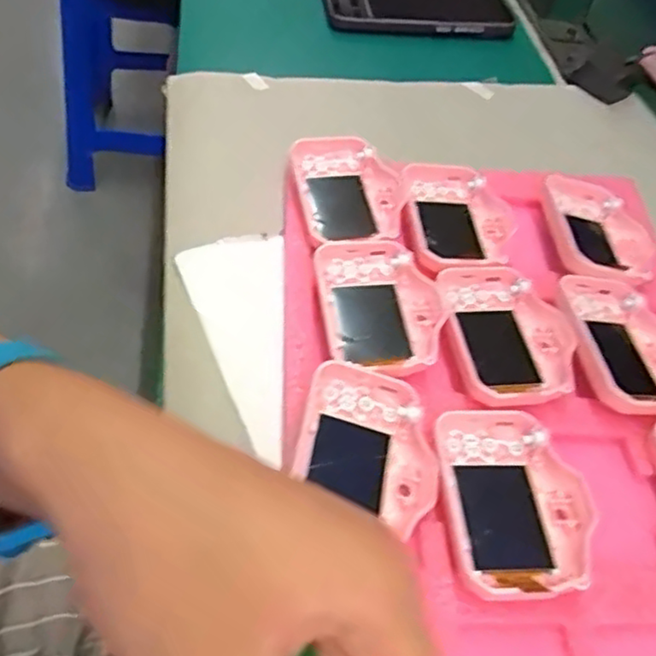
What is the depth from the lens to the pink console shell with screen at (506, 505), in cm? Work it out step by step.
Edge pixels: (515, 410), (515, 601)
Actual span across the view ~ 8.2 cm
Span in the image = 601 - 410 = 191 px
Focal length ~ 680 px
Depth = focal length * actual span / span in the image = 680 * 8.2 / 191 = 29.2 cm
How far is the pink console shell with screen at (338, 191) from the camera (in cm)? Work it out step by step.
Edge pixels: (293, 182), (399, 182)
Actual span across the view ~ 6.3 cm
Span in the image = 399 - 293 = 106 px
Depth = focal length * actual span / span in the image = 680 * 6.3 / 106 = 40.4 cm
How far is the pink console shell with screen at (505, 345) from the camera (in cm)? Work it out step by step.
Edge pixels: (448, 336), (575, 337)
Actual span across the view ~ 6.5 cm
Span in the image = sqrt((575 - 448)**2 + (337 - 336)**2) = 127 px
Depth = focal length * actual span / span in the image = 680 * 6.5 / 127 = 34.8 cm
